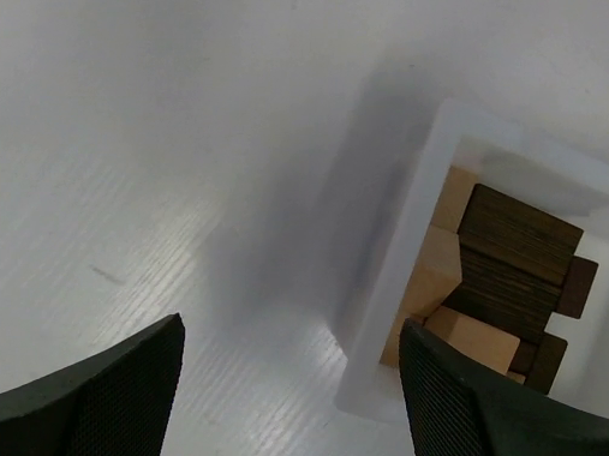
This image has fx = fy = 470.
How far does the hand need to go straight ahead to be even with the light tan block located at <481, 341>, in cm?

2.0 cm.

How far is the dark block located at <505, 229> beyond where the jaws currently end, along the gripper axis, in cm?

7.5 cm.

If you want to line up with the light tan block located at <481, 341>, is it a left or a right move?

Right.

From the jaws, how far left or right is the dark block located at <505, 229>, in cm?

Right by 9.8 cm.

